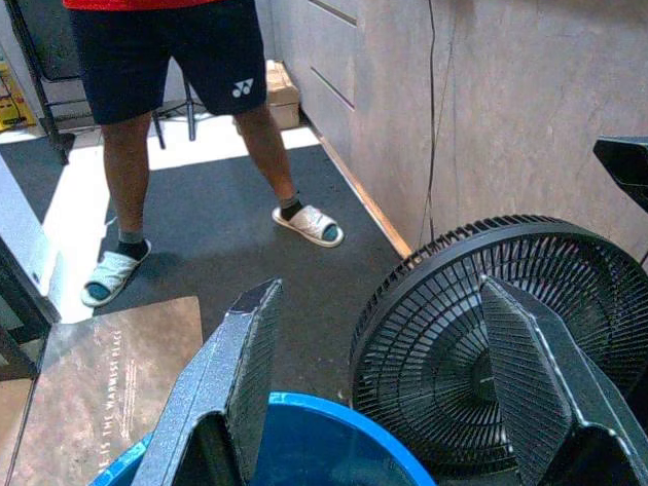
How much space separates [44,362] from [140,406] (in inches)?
11.35

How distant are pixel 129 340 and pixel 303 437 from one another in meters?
0.811

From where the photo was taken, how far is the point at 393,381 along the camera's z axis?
444 mm

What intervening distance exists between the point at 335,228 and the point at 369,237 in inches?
4.50

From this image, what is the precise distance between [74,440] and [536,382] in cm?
103.9

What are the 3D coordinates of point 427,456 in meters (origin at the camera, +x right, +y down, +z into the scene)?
(0.118, 0.244, 0.477)

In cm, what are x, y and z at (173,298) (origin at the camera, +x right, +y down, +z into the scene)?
(-41.3, 15.2, 115.2)

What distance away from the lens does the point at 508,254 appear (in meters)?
0.393

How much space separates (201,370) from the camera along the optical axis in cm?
7.8

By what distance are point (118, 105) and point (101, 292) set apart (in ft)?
1.645

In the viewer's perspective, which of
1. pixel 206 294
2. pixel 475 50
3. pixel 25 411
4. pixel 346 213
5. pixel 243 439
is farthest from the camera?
pixel 346 213

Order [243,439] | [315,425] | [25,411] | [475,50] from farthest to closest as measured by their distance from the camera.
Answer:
[25,411] → [475,50] → [315,425] → [243,439]

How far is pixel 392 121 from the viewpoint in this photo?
3.732 ft

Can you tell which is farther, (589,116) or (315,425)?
(589,116)

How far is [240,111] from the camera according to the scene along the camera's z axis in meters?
1.045

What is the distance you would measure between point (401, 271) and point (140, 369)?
0.806 m

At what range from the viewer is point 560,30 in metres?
0.580

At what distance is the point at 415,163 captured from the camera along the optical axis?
3.523ft

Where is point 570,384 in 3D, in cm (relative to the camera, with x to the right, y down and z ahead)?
(4.3, 2.5, 7.2)

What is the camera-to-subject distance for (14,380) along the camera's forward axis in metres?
0.978

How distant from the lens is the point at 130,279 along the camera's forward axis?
1.209 metres

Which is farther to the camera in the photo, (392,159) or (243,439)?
(392,159)
